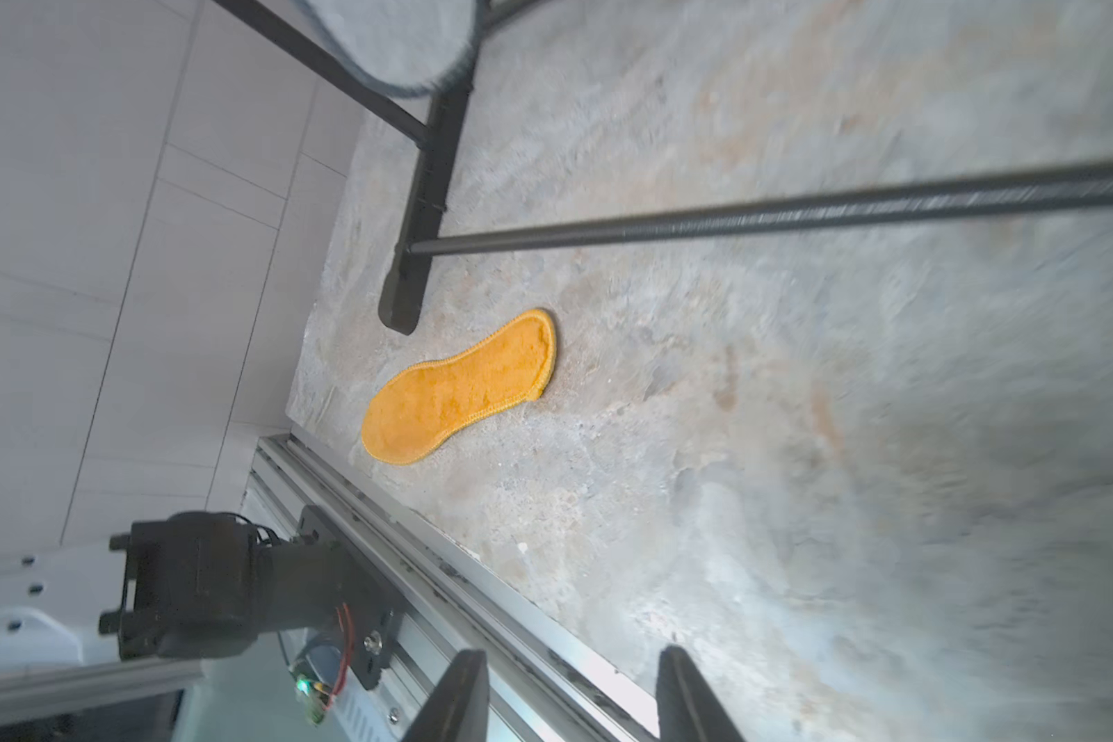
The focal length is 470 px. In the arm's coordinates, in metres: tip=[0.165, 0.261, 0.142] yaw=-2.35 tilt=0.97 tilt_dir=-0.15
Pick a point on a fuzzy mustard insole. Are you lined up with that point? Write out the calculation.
Fuzzy mustard insole: at (438, 397)
Where the gripper would land, going straight down: (786, 603)
Offset right in the image: about -0.251 m
Offset up in the image: about 0.126 m
Image right, in the arm's axes = (cos(yaw), sin(yaw)) = (cos(-2.35), sin(-2.35)) = (-0.703, -0.711)
Image up, in the arm's axes = (-sin(yaw), cos(yaw)) = (0.711, -0.703)
Move = offset right * image right + offset up * image up = -0.251 * (-0.703, -0.711) + 0.126 * (0.711, -0.703) = (0.266, 0.090) m
Target = tip + move = (0.165, 0.261) + (0.266, 0.090) = (0.431, 0.351) m
Distance to move = sqrt(0.266^2 + 0.090^2) = 0.281 m
Lined up (within 0.02 m)? 0.281 >= 0.02, so no
